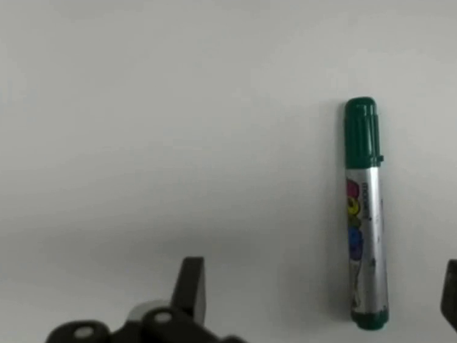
| the marker max extent | 0.12 m. |
| the marker z-depth | 0.22 m. |
